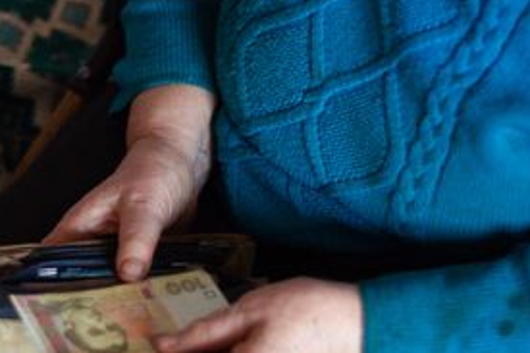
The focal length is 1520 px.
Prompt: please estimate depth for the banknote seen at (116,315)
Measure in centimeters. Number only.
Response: 95.4

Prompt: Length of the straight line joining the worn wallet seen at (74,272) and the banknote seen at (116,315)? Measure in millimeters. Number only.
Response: 52

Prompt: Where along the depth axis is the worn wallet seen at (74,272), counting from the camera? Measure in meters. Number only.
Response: 0.989

